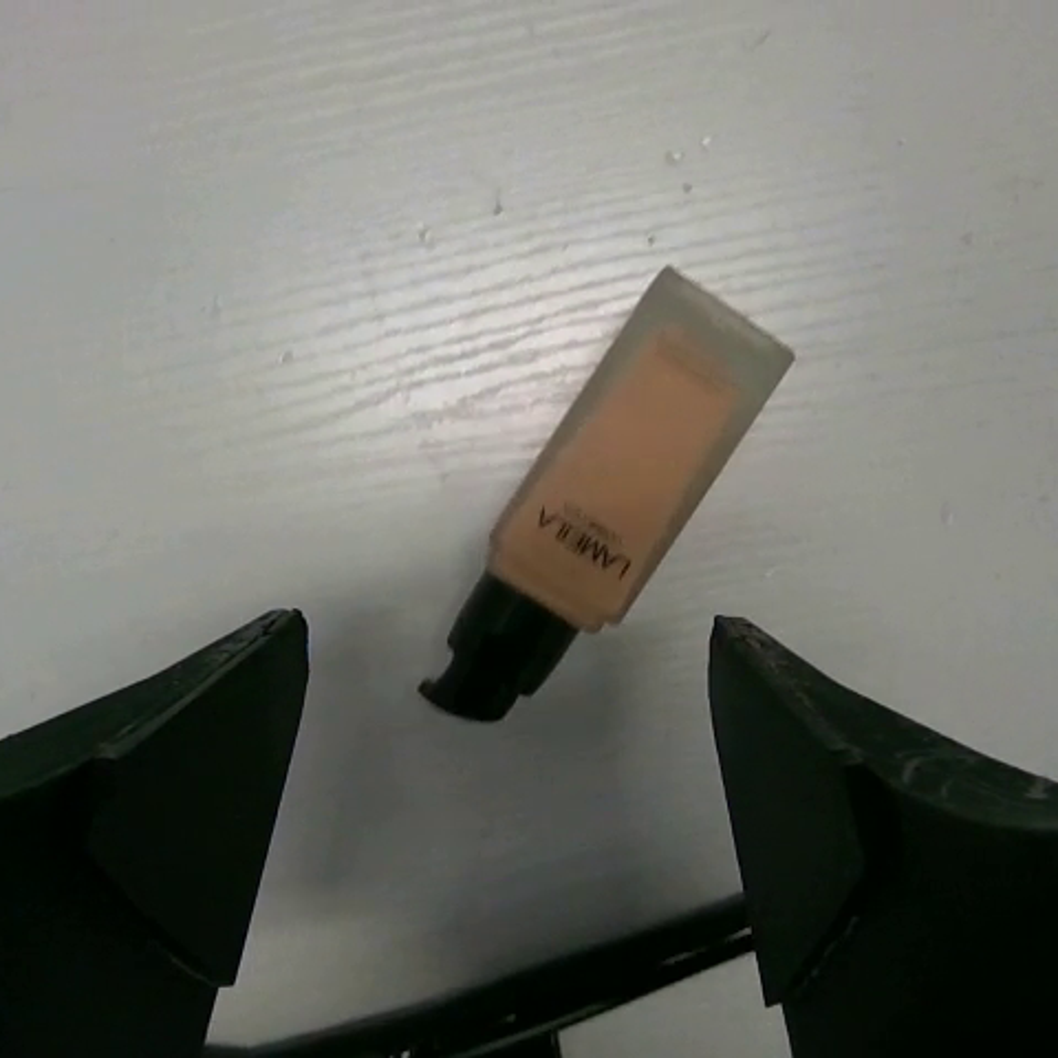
- Which way should a wrist camera swing, right or left, to re-center its view from the tan bottle seen at <675, 391> to the dark cap seen at <510, 640>?
(A) right
(B) left
- (B) left
- Which of the two gets the smaller horizontal pixel coordinate, the tan bottle seen at <675, 391> or the dark cap seen at <510, 640>?
(A) the tan bottle
(B) the dark cap
- (B) the dark cap
